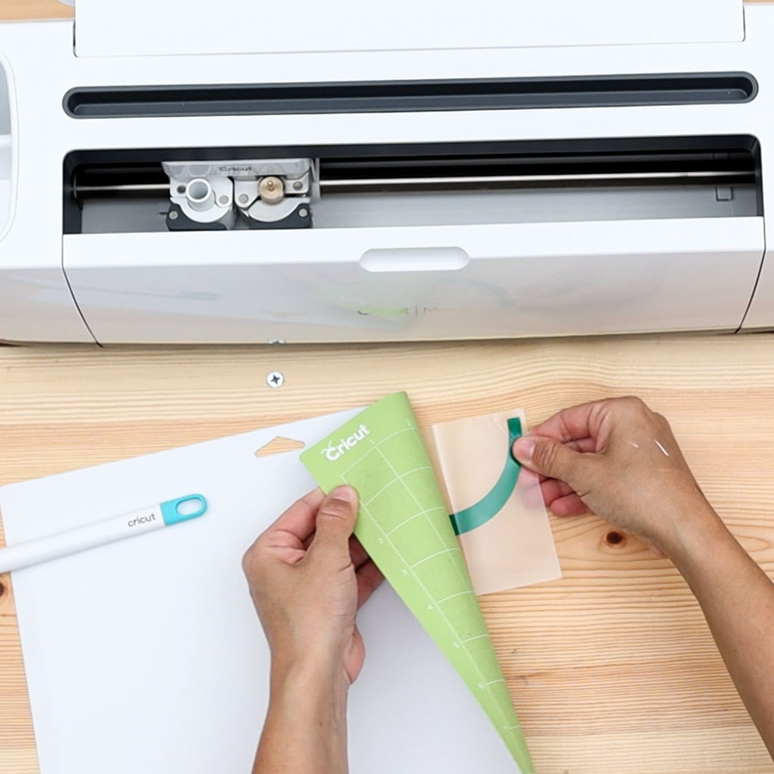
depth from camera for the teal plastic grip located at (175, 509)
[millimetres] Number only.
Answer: 800
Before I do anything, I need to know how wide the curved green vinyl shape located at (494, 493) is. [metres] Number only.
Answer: 0.012
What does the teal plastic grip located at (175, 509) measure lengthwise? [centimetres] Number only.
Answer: 2.7
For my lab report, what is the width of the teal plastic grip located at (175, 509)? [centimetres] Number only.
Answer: 1.4
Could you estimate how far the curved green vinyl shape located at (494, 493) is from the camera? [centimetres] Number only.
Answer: 80.3
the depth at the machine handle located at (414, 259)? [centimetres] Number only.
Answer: 72.3
